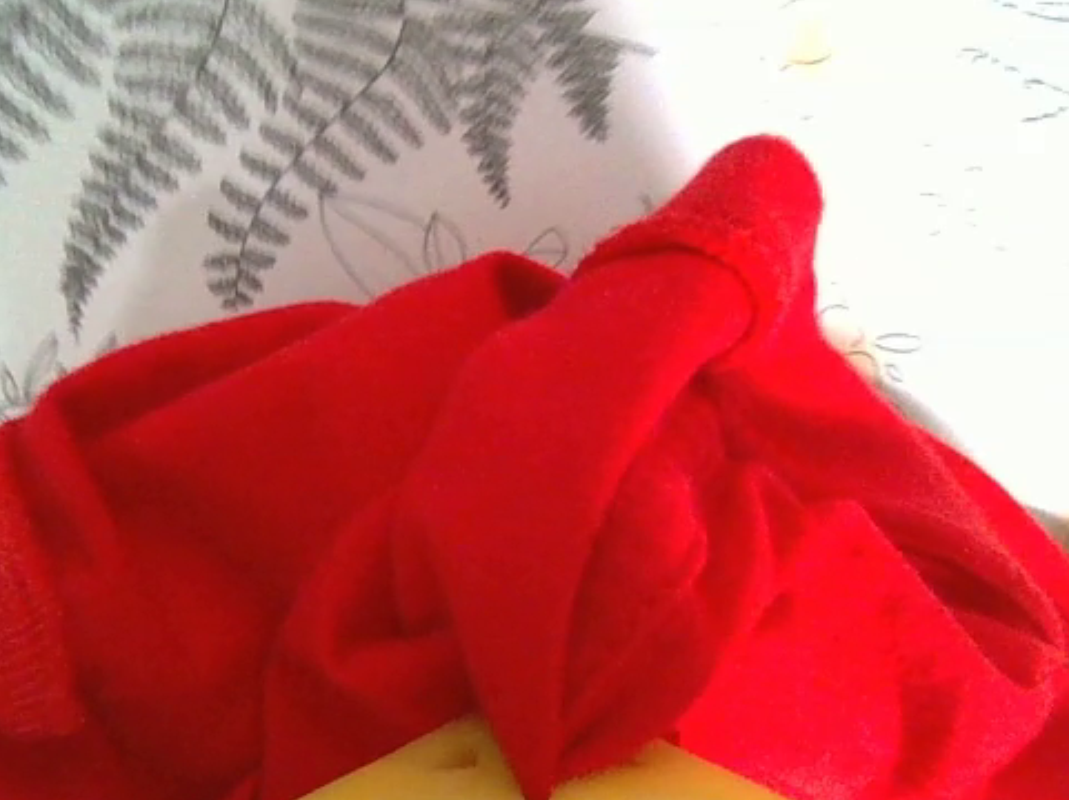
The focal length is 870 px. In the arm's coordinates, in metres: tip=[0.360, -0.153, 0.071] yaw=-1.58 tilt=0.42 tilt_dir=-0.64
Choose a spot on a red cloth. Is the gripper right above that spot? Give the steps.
Red cloth: pixel (603, 510)
Where the gripper would land: (449, 608)
Gap right in the image ≈ 0.006 m
Gap up in the image ≈ 0.028 m
Image right, in the arm's axes = (cos(yaw), sin(yaw)) = (cos(-1.58), sin(-1.58)) = (-0.009, -1.000)
Image up, in the arm's axes = (-sin(yaw), cos(yaw)) = (1.000, -0.009)
Move = gap right × image right + gap up × image up = 0.006 × (-0.009, -1.000) + 0.028 × (1.000, -0.009) = (0.028, -0.006) m
Goal = tip + move = (0.360, -0.153) + (0.028, -0.006) = (0.388, -0.159) m
Length of the move = √(0.028² + (-0.006)²) = 0.029 m
Lined up (within 0.02 m)? 0.029 ≥ 0.02, so no
